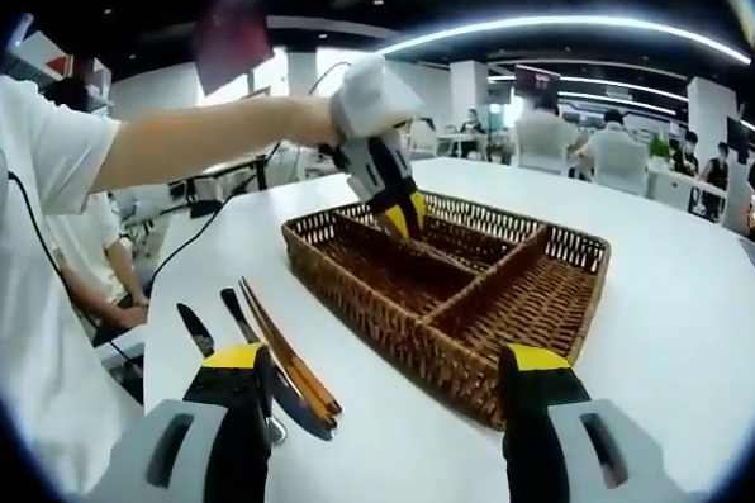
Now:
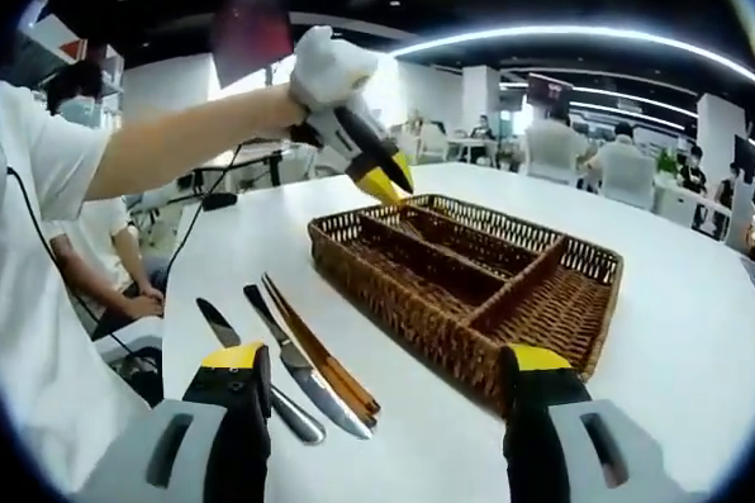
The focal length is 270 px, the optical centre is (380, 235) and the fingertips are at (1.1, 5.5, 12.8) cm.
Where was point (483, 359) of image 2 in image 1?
[445, 358]
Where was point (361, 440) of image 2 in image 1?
[323, 441]
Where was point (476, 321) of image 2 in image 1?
[441, 318]
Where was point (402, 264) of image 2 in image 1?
[375, 261]
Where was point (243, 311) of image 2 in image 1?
[219, 314]
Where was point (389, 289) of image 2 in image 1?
[352, 288]
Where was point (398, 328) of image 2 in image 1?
[365, 327]
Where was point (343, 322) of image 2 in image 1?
[313, 322]
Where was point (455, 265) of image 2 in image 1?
[425, 260]
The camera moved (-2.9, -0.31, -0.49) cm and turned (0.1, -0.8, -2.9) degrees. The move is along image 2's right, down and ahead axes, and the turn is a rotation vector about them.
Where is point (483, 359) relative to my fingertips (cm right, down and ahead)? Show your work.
In image 1: (445, 358)
Lens distortion: too large to triangulate
Depth ≈ 15.4 cm
Right of the camera ≈ 6.7 cm
Down from the camera ≈ 8.1 cm
From the fingertips = (right, down, depth) - fingertips = (6.7, 8.1, 15.4) - (1.1, 5.5, 12.8) = (5.6, 2.6, 2.6) cm
Is that point where the fingertips would close? no
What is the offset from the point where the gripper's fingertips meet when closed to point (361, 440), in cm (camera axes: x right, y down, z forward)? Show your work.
In image 1: (323, 441)
Lens distortion: too large to triangulate
Depth ≈ 13.4 cm
Right of the camera ≈ -1.2 cm
Down from the camera ≈ 13.0 cm
From the fingertips = (right, down, depth) - fingertips = (-1.2, 13.0, 13.4) - (1.1, 5.5, 12.8) = (-2.3, 7.5, 0.6) cm
Is that point where the fingertips would close? no
